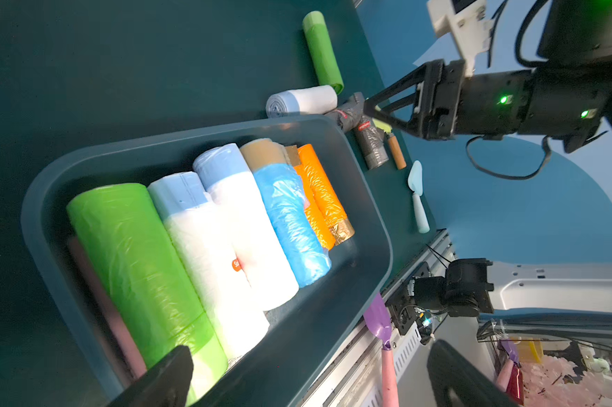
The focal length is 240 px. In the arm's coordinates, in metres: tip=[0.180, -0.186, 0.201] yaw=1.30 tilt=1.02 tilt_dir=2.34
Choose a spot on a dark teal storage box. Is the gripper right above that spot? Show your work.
Dark teal storage box: at (271, 377)
Spot straight below the gripper: (213, 330)
Offset right in the image ≈ 0.081 m
Offset up in the image ≈ -0.048 m
Image right, in the arm's axes = (cos(yaw), sin(yaw)) = (cos(1.30), sin(1.30)) = (0.267, 0.964)
Image up, in the arm's axes = (-sin(yaw), cos(yaw)) = (-0.964, 0.267)
Move = offset right * image right + offset up * image up = 0.081 * (0.267, 0.964) + (-0.048) * (-0.964, 0.267) = (0.068, 0.065) m
New position = tip + move = (0.180, -0.186) + (0.068, 0.065) = (0.248, -0.121) m
Length of the move = sqrt(0.068^2 + 0.065^2) = 0.094 m
Lined up (within 0.02 m)? 0.094 >= 0.02, so no
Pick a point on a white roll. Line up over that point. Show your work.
White roll: at (220, 166)
Spot straight below the gripper: (213, 330)
Offset right in the image ≈ -0.013 m, after correcting for the viewing angle (in raw pixels, the point is right of the landing spot)
Offset up in the image ≈ 0.122 m
Image right, in the arm's axes = (cos(yaw), sin(yaw)) = (cos(1.30), sin(1.30)) = (0.267, 0.964)
Image up, in the arm's axes = (-sin(yaw), cos(yaw)) = (-0.964, 0.267)
Move = offset right * image right + offset up * image up = -0.013 * (0.267, 0.964) + 0.122 * (-0.964, 0.267) = (-0.121, 0.020) m
New position = tip + move = (0.180, -0.186) + (-0.121, 0.020) = (0.059, -0.166) m
Length of the move = sqrt((-0.121)^2 + 0.020^2) = 0.123 m
Lined up before the move (within 0.02 m)? 0.123 >= 0.02, so no
